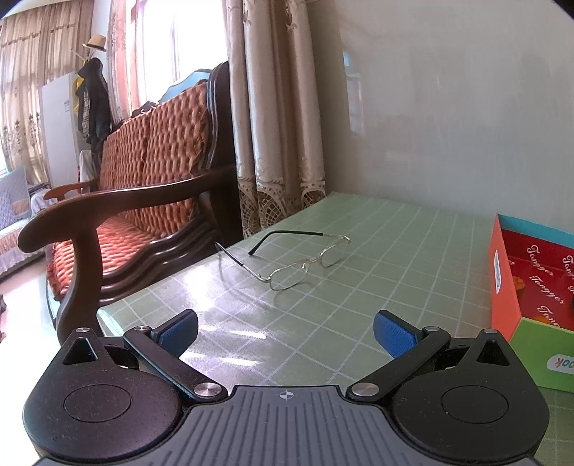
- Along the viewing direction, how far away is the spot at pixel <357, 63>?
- 0.50 m
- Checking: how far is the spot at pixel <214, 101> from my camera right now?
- 0.64 m
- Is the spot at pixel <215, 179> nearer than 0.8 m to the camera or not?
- yes
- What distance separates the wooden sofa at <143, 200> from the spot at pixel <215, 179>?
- 0.21 m
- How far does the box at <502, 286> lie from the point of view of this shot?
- 0.17 m
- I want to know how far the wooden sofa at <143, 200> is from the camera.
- 0.51 m
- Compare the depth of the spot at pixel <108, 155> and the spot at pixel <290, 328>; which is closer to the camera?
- the spot at pixel <290, 328>
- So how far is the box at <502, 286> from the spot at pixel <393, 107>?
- 0.47 m
